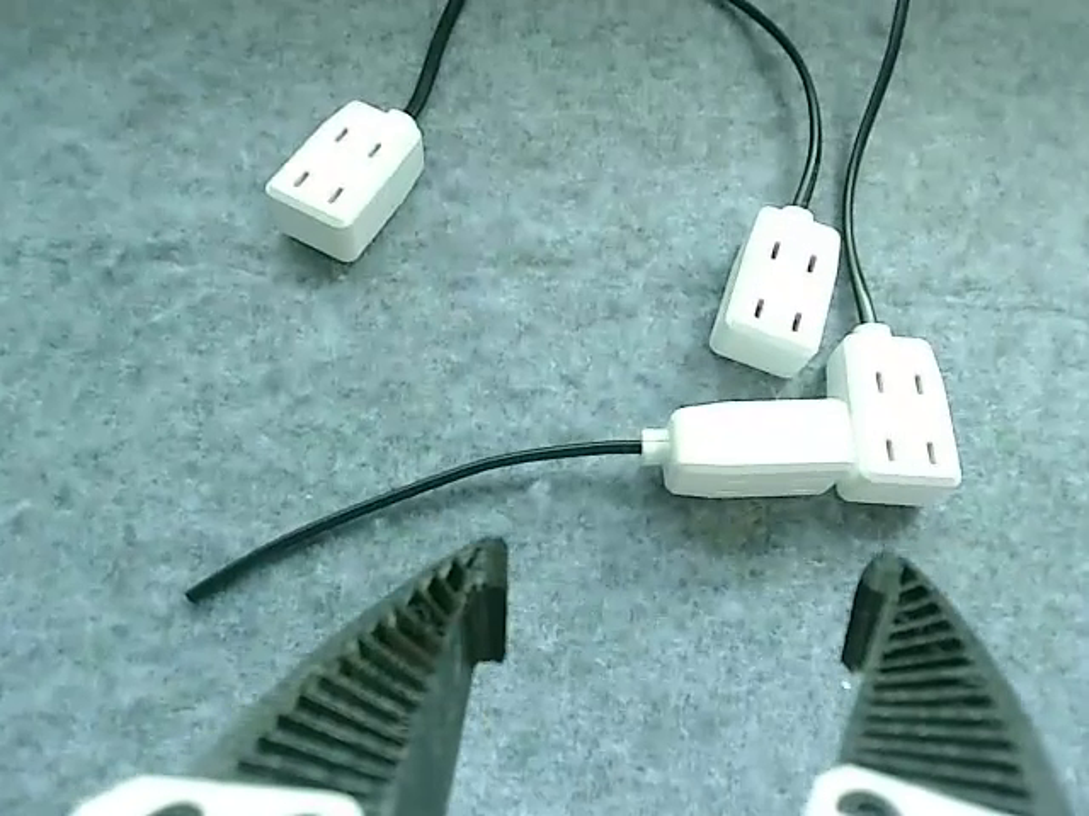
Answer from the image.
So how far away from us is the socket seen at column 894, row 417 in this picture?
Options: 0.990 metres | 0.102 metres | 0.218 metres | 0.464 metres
0.218 metres
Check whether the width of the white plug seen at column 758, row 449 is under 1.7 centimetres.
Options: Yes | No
No
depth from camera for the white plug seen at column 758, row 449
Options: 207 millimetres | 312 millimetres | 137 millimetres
207 millimetres
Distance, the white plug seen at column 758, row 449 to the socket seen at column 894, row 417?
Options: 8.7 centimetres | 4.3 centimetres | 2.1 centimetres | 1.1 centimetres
4.3 centimetres
